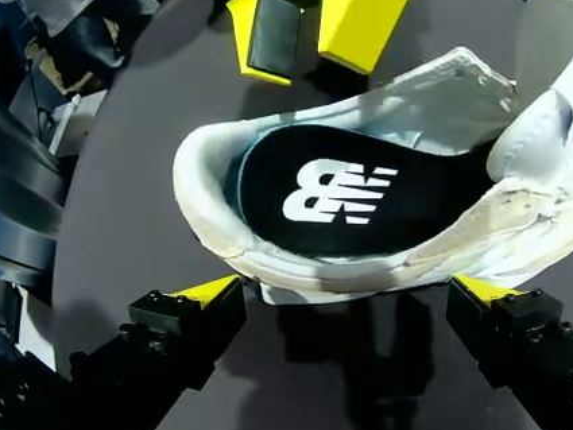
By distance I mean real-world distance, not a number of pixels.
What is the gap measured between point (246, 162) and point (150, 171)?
0.579ft

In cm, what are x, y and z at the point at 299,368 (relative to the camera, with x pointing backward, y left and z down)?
(-17.2, -0.4, 10.3)

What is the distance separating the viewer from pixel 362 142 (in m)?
0.127

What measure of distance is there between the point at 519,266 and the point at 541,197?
0.215ft

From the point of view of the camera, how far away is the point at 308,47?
9.94 inches

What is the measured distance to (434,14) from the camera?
238 mm

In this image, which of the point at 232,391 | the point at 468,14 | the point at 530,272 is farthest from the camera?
the point at 468,14

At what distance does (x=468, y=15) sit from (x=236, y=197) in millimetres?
349

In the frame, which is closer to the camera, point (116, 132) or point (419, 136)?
point (419, 136)

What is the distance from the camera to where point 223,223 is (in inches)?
3.74

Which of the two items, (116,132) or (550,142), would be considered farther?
(116,132)

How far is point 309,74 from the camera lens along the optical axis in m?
0.241

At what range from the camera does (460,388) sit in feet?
0.463

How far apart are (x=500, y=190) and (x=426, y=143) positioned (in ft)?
0.225

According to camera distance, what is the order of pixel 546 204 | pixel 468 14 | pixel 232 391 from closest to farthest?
pixel 546 204 → pixel 232 391 → pixel 468 14

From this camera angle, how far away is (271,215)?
0.119 metres

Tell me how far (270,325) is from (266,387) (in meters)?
0.047

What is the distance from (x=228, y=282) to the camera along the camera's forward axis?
4.48 inches

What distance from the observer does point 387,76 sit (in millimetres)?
223

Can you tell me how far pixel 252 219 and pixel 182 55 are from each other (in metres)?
0.286

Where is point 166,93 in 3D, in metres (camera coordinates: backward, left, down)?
(-0.276, 0.138, -0.126)

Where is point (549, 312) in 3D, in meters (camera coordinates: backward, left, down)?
(-0.052, -0.072, 0.032)
